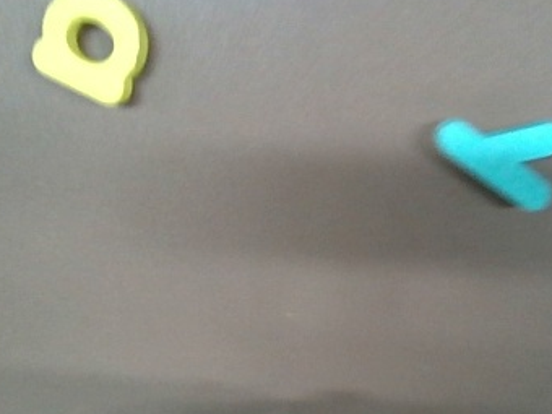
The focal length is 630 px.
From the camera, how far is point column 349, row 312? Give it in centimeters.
18.1cm.
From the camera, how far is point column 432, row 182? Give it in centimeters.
17.1cm.
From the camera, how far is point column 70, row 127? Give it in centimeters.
17.5cm.
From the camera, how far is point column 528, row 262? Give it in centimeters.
17.5cm.
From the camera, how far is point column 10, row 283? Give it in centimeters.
18.6cm.
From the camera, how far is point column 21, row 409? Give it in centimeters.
19.6cm.
